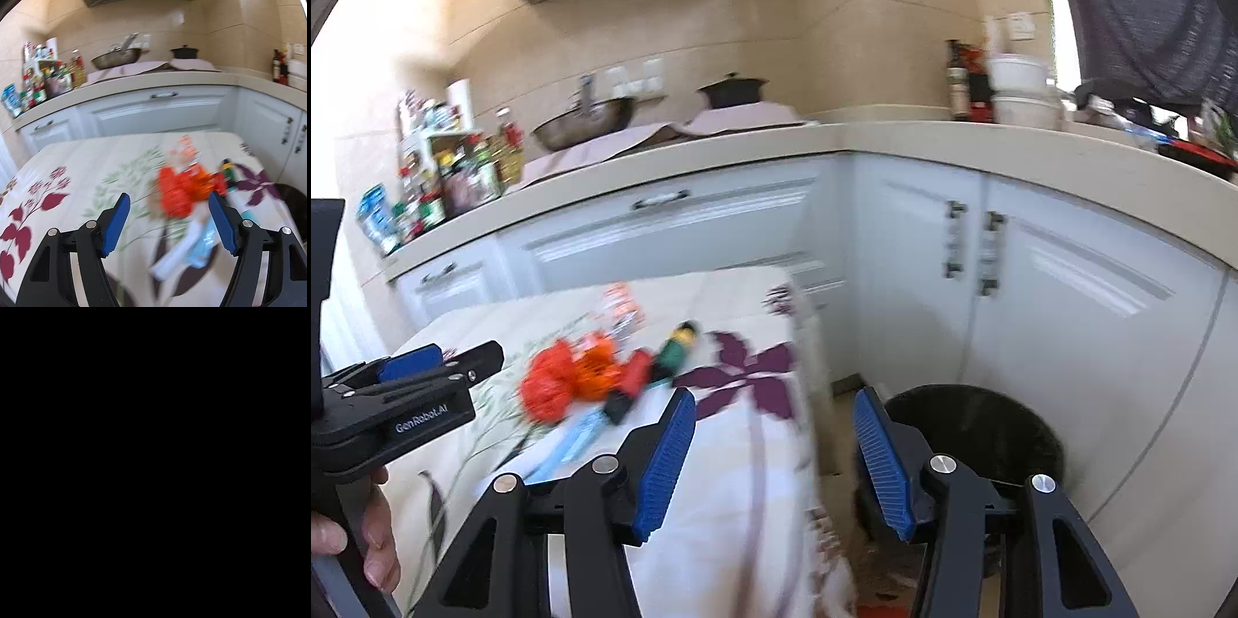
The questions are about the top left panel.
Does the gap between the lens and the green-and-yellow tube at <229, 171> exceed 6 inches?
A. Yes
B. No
A.
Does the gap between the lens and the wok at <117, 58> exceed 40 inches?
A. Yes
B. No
B.
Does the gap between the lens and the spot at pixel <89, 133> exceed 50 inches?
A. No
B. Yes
A.
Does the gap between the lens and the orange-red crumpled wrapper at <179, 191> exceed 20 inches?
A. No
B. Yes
A.
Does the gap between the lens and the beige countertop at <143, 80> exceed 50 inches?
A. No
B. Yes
A.
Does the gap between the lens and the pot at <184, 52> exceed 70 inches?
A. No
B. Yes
A.
